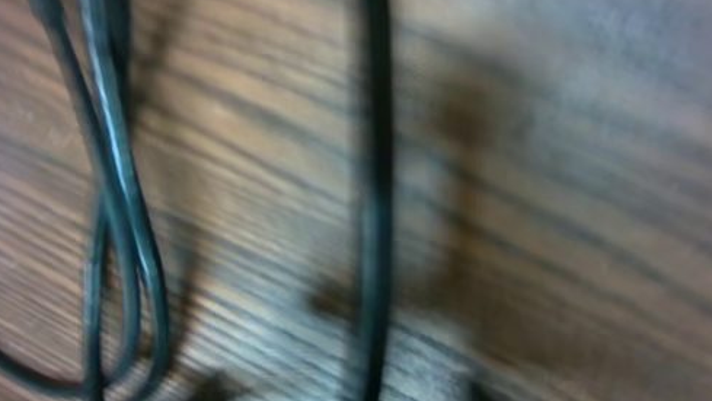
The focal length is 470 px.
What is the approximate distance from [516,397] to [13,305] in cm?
14.5

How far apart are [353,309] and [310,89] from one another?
0.05 metres

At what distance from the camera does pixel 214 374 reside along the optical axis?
127 mm

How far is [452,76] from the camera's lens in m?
0.10

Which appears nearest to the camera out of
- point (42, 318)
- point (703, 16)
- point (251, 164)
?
point (703, 16)

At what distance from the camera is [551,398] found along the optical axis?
0.354 ft

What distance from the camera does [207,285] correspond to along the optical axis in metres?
0.12

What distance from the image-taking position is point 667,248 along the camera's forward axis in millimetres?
98

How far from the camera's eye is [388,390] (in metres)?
0.12

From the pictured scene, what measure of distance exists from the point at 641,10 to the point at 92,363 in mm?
161

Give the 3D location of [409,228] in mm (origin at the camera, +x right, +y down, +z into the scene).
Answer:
(12, 6, 109)

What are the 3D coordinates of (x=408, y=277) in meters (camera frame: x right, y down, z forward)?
(0.012, 0.018, 0.111)

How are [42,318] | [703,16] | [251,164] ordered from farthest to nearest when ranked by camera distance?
[42,318] → [251,164] → [703,16]

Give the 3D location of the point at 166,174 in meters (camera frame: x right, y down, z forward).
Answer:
(-0.049, -0.007, 0.121)

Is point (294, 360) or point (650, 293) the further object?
point (294, 360)

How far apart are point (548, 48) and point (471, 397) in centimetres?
8.0

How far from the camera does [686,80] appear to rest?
0.307 feet

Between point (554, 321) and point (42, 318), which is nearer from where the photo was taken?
point (554, 321)

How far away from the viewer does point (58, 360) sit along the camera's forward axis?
0.453 ft

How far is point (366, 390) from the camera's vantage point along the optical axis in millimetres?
117

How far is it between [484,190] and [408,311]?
0.03m

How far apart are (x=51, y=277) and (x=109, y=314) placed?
0.068 feet
